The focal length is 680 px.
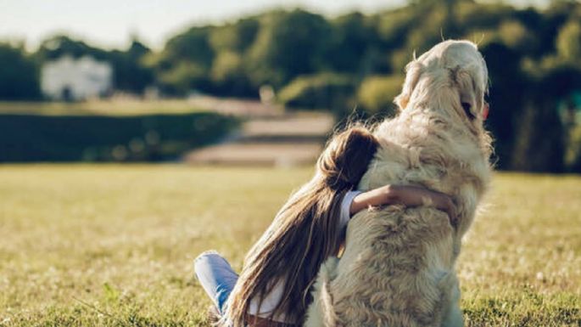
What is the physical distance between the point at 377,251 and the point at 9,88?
7933cm

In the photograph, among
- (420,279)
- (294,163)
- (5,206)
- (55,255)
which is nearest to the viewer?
(420,279)

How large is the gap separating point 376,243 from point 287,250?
59 centimetres

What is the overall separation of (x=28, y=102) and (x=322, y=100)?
35.6 meters

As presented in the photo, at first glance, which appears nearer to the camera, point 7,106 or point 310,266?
point 310,266

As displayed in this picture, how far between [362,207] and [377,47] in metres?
74.9

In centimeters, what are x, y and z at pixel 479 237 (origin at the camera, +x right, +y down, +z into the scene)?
(268, 104, 963)

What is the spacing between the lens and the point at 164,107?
6919 centimetres

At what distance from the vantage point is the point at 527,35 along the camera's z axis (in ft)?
173

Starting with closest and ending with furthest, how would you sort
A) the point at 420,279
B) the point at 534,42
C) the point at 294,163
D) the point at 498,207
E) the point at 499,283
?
the point at 420,279 < the point at 499,283 < the point at 498,207 < the point at 294,163 < the point at 534,42

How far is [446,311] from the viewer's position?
3.59 m

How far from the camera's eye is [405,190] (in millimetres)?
3494

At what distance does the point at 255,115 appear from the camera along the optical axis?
217ft

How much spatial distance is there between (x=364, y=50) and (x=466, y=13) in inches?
538

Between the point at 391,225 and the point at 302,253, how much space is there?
581mm

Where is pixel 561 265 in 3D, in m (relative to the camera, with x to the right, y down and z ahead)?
(2.81, 1.05, 7.05)

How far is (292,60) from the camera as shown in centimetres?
6912

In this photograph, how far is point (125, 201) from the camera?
16641mm

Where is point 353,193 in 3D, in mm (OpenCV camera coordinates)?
(337, 159, 3652)

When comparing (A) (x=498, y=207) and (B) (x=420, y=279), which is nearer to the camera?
(B) (x=420, y=279)

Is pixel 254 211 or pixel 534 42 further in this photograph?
pixel 534 42

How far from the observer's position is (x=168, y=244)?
376 inches

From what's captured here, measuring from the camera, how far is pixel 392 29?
254 feet
